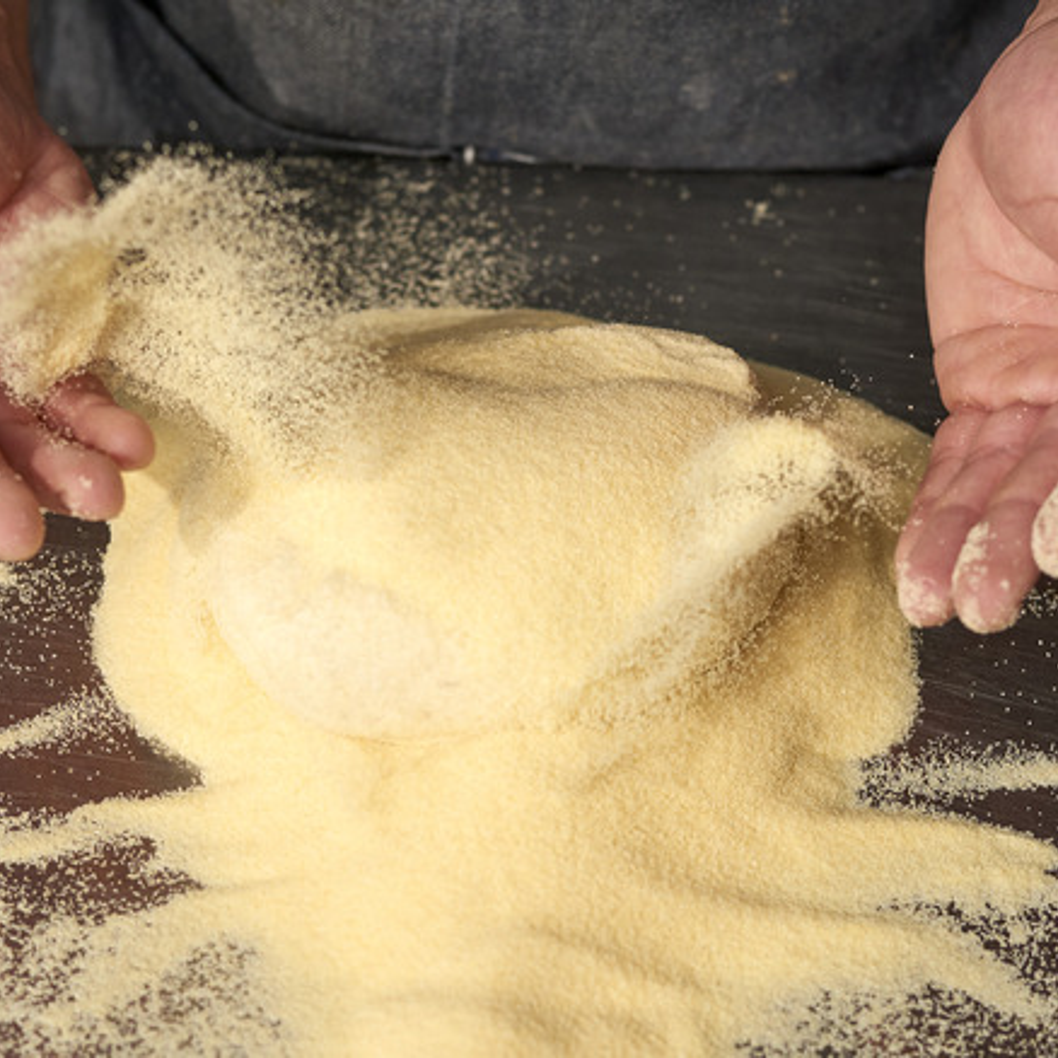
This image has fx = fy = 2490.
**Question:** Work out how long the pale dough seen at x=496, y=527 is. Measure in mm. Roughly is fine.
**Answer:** I make the pale dough seen at x=496, y=527 about 260 mm.

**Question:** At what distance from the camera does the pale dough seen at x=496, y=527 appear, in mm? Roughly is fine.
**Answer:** Looks like 774 mm.

